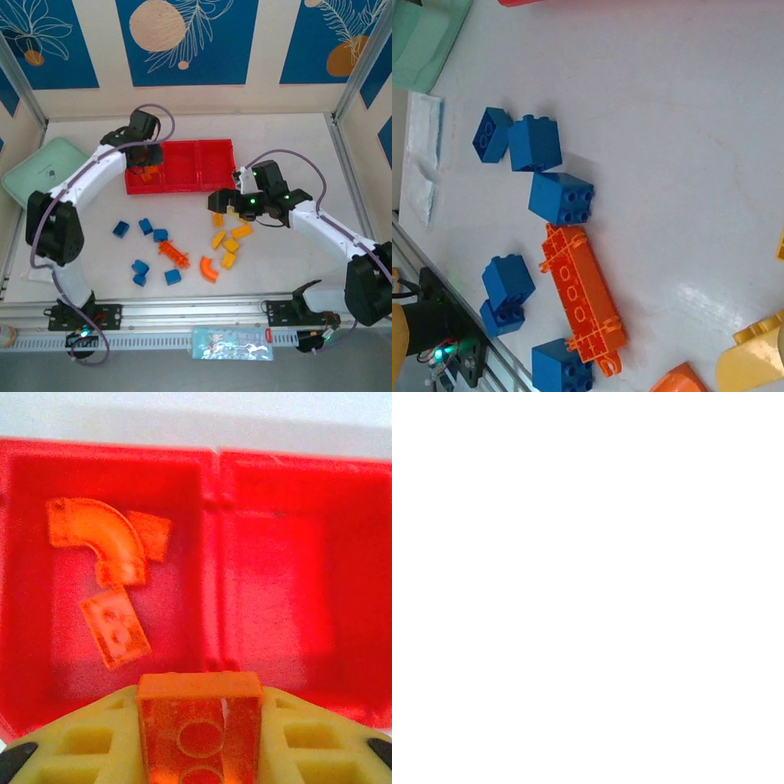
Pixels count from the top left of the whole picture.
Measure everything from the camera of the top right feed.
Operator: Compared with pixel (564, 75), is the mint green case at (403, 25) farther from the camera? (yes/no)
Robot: yes
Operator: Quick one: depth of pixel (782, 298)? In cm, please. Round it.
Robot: 19
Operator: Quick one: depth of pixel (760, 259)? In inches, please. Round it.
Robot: 8
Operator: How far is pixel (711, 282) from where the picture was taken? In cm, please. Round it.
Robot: 22
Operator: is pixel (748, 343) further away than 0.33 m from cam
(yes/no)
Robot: no
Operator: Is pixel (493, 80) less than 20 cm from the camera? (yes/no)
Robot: no
